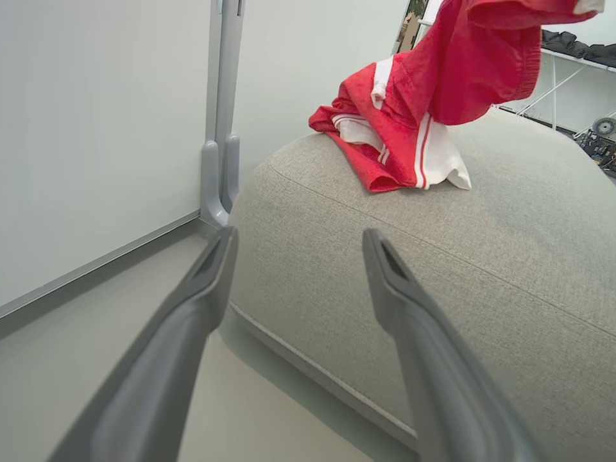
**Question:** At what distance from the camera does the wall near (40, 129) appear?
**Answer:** 35.2 centimetres

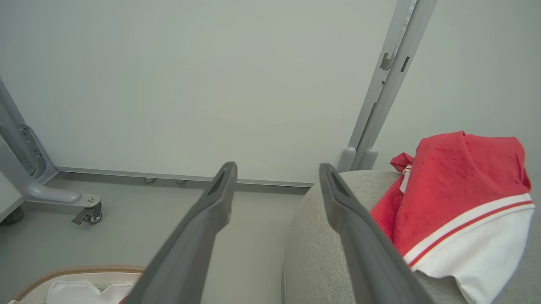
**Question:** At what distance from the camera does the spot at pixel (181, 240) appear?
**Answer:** 6.7 centimetres

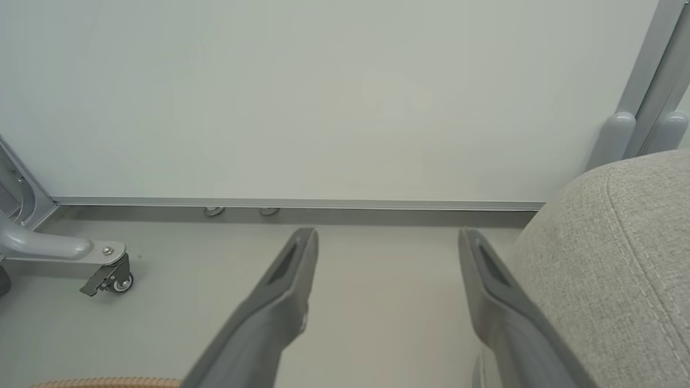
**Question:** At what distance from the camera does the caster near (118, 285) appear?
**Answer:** 57.7 centimetres

